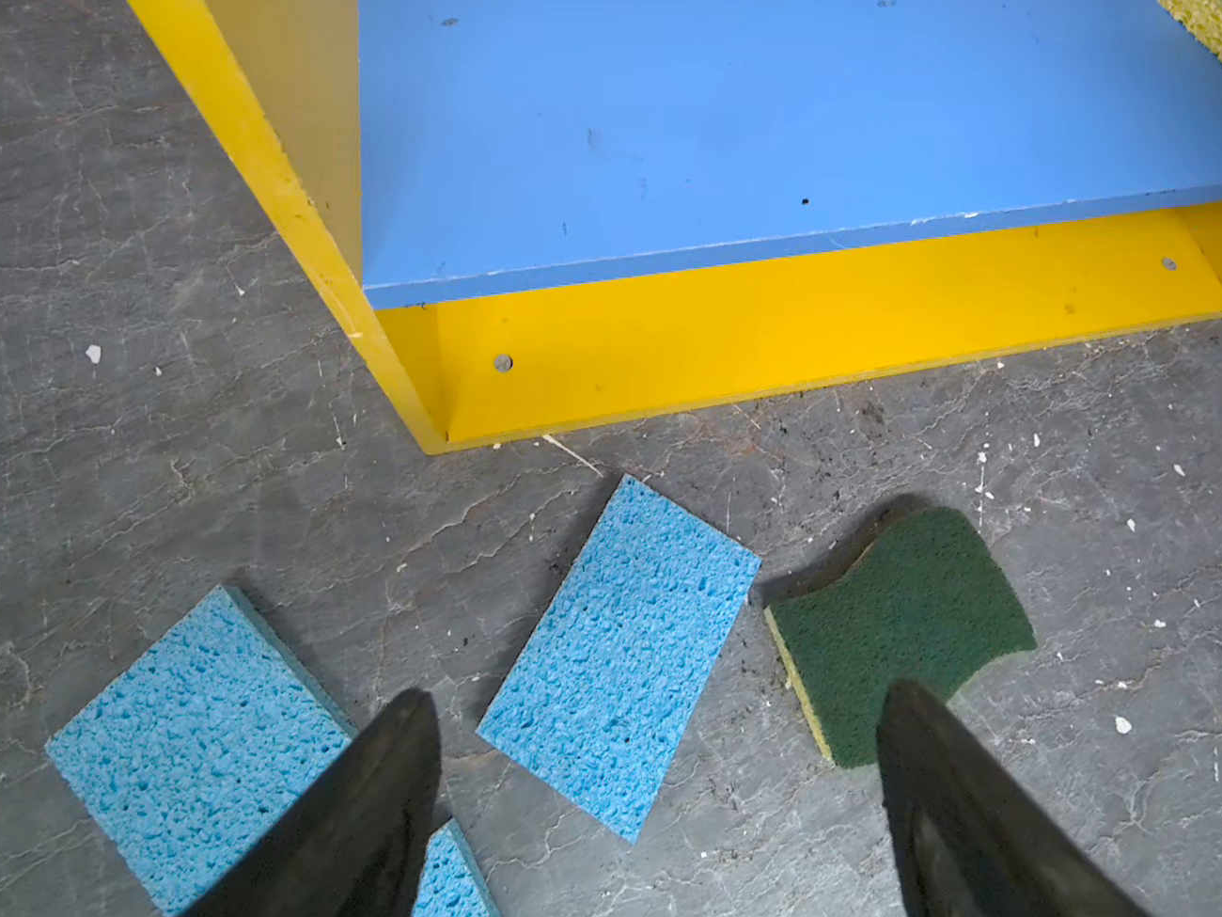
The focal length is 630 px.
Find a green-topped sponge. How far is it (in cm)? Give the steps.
Location: (917, 616)
Opposite edges: (800, 698), (998, 567)
Span in the image = √((998 - 800)² + (698 - 567)²) = 237 px
Actual span ≈ 11.3 cm
Depth = focal length × actual span / span in the image = 630 × 11.3 / 237 = 30.0 cm
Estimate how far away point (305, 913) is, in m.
0.062
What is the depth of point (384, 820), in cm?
7.9
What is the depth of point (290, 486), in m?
0.304
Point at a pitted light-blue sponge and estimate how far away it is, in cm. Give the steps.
Location: (598, 698)
Opposite edges: (546, 610), (697, 698)
Span in the image = √((697 - 546)² + (698 - 610)²) = 175 px
Actual span ≈ 7.4 cm
Depth = focal length × actual span / span in the image = 630 × 7.4 / 175 = 26.6 cm
